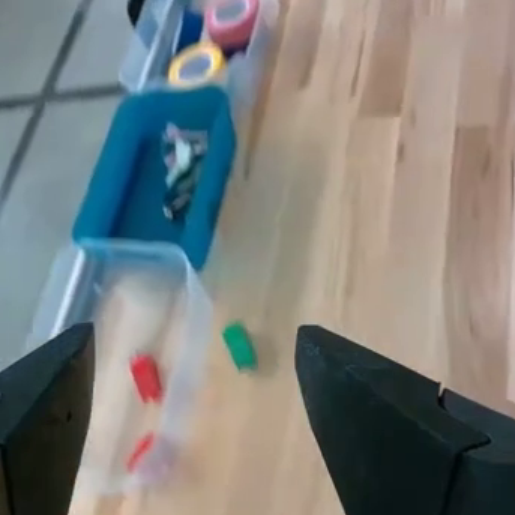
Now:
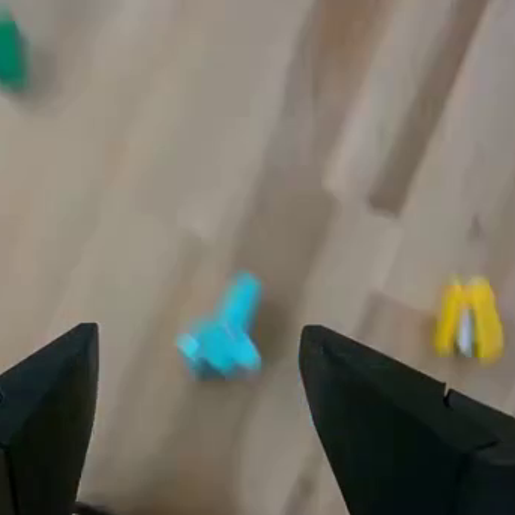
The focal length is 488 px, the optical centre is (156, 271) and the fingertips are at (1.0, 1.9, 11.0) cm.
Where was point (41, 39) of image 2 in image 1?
[261, 329]
